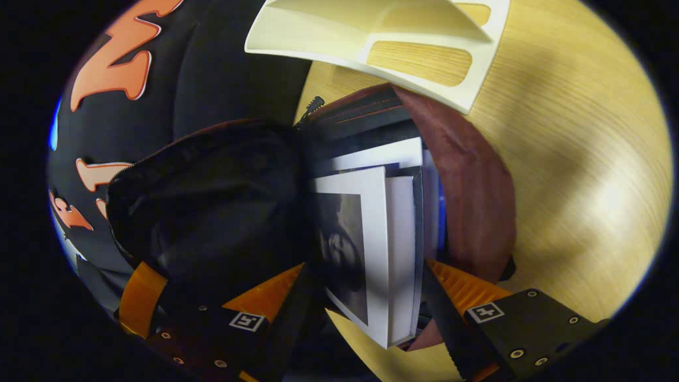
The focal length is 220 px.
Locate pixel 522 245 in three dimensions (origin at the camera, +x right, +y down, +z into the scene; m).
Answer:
(0.129, 0.048, 0.104)

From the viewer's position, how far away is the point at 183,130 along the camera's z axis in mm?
386

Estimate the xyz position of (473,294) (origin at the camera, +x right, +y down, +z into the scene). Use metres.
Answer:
(0.067, 0.062, 0.080)

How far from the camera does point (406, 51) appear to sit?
0.179 m

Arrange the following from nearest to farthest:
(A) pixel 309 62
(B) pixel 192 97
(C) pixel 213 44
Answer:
(C) pixel 213 44 → (B) pixel 192 97 → (A) pixel 309 62

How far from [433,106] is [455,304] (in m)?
0.126

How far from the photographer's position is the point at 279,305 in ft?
0.302

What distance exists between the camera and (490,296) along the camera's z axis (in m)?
0.073

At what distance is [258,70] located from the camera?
368mm

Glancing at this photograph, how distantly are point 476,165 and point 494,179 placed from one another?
1.7cm

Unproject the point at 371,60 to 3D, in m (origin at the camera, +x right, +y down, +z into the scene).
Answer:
(0.038, -0.196, 0.227)

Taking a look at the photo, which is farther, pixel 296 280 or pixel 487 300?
pixel 296 280

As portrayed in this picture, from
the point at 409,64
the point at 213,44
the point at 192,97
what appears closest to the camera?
the point at 409,64

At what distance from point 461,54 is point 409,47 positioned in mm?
73

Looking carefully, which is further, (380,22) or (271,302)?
(380,22)

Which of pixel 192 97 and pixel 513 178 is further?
pixel 192 97

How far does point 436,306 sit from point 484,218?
0.221 ft

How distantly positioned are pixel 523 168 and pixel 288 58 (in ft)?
1.667

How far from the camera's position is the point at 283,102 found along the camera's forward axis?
477mm

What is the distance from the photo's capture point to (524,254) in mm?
102

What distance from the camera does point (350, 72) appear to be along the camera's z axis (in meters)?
0.281

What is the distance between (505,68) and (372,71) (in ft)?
0.385

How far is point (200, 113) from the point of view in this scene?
36.5 cm
